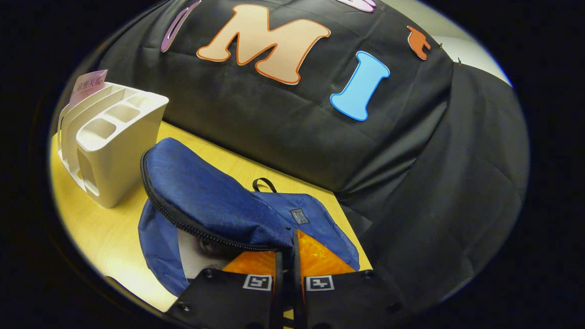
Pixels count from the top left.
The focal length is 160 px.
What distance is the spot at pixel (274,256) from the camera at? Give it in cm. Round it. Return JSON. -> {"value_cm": 9}
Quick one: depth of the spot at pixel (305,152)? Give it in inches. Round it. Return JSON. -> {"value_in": 24}
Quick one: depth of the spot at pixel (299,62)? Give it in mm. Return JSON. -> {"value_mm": 424}
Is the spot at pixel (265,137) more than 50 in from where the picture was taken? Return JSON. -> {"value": false}
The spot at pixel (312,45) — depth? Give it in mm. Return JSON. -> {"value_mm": 385}
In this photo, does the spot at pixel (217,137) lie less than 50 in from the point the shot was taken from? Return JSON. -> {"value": true}
